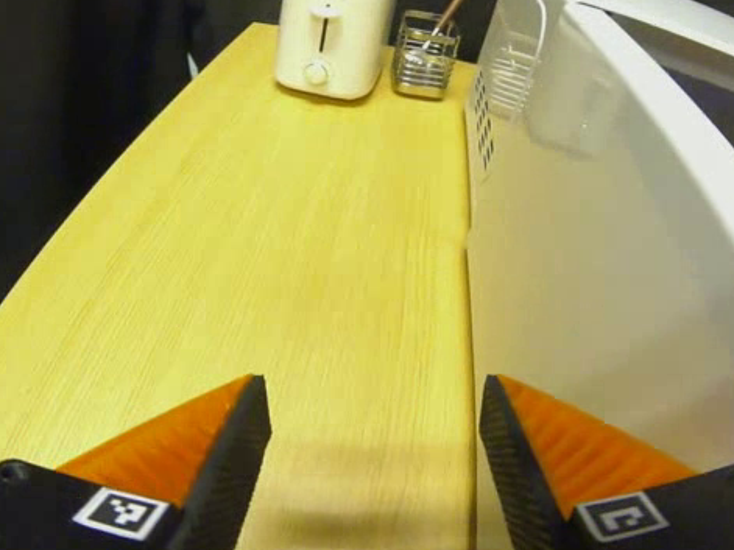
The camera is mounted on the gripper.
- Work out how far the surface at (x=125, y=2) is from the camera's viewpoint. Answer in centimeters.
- 54.6cm
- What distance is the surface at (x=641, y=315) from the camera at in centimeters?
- 16.0cm
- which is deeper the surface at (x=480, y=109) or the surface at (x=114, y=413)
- the surface at (x=480, y=109)
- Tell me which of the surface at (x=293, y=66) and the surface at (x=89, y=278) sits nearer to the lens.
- the surface at (x=89, y=278)
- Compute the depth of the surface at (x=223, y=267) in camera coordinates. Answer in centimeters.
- 37.1cm
